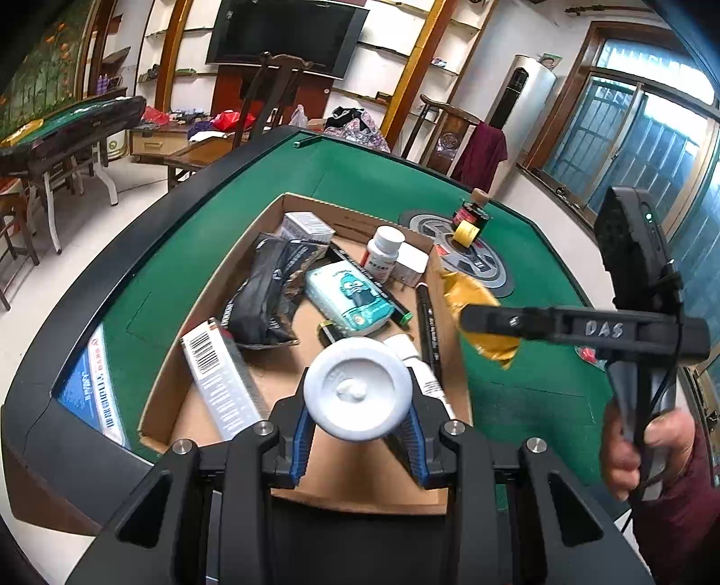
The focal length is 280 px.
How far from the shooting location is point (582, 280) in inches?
45.90

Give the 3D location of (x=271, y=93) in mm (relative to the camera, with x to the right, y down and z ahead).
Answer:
(-359, -855, 849)

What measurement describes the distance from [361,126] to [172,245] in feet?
6.018

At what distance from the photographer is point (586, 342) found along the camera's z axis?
0.102 meters

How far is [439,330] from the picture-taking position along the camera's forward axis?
26.5 cm

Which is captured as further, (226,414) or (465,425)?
(226,414)

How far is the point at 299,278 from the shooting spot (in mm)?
234

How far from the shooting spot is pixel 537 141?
1.585 m

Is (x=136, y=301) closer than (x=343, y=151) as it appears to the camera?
Yes

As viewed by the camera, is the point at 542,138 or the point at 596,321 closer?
the point at 596,321

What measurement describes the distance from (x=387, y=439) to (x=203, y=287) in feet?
0.668

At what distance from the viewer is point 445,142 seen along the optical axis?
1224 millimetres

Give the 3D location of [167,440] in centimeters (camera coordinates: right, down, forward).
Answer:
(-12.2, 8.7, 12.9)

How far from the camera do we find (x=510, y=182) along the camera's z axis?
6.263 feet

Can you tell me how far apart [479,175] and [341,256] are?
128.8 cm

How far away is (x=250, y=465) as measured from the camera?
0.059 metres

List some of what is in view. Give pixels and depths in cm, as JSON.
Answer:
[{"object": "white bottle", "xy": [358, 395], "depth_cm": 8.3}, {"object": "cardboard box", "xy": [178, 360], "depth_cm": 14.7}, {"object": "teal tissue pack", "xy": [349, 299], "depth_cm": 23.4}, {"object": "barcoded box", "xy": [221, 374], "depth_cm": 14.1}, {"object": "black pouch", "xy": [270, 293], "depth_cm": 19.7}, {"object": "red label", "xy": [365, 257], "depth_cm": 28.8}]

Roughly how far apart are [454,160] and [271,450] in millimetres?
1557
